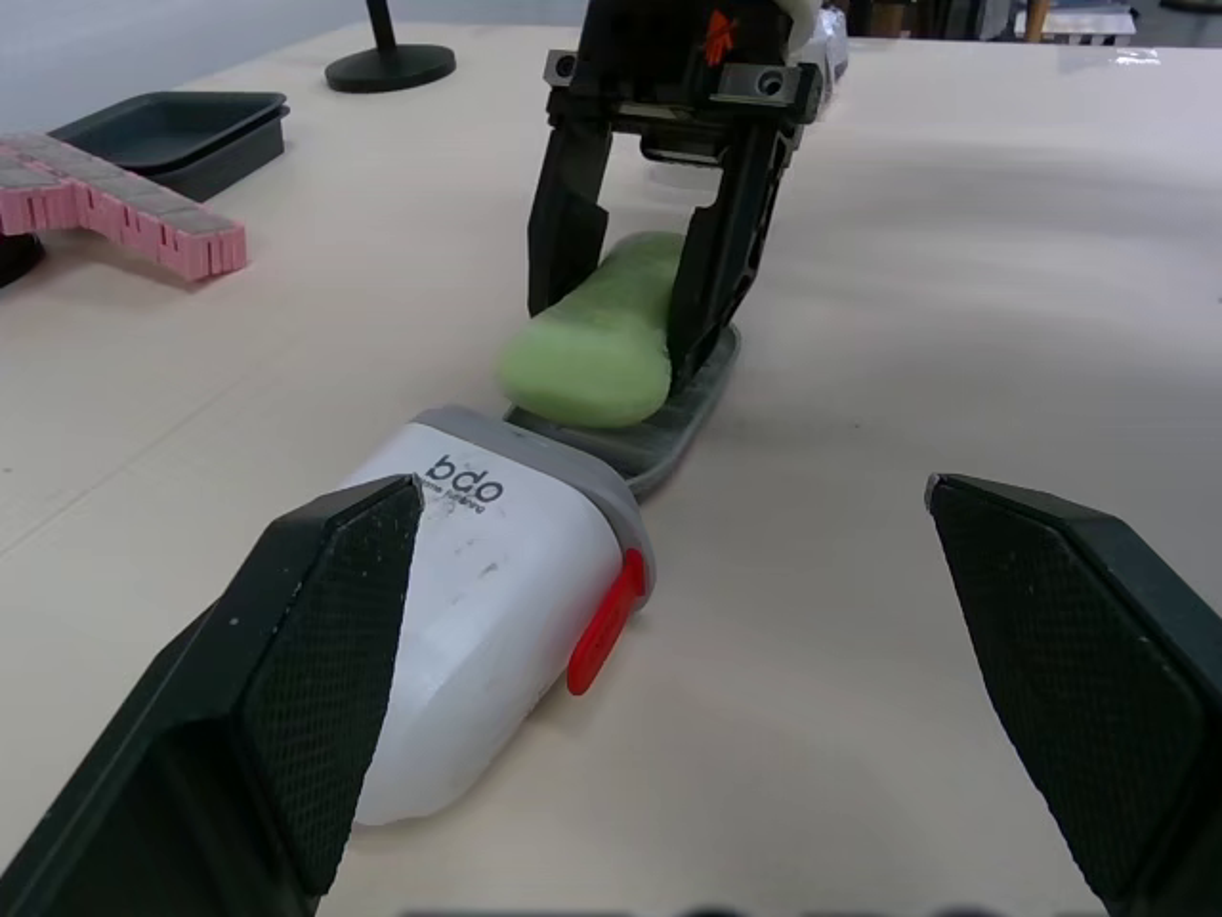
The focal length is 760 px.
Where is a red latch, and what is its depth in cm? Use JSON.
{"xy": [596, 644], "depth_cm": 14.6}
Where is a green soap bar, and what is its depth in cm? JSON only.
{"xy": [587, 363], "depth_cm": 18.3}
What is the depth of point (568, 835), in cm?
12.9
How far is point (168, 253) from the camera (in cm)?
30.7
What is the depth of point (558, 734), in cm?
14.6
